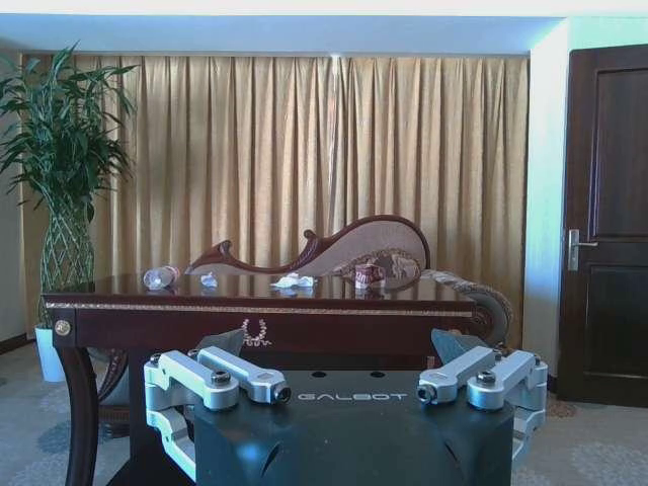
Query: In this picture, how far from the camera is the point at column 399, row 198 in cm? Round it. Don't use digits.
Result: three hundred nineteen centimetres
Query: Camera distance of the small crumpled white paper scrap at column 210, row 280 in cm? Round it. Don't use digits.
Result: one hundred twenty centimetres
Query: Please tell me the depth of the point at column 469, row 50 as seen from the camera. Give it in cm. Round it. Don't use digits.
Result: two hundred ninety-three centimetres
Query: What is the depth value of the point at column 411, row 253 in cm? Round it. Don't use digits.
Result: two hundred fifty-six centimetres
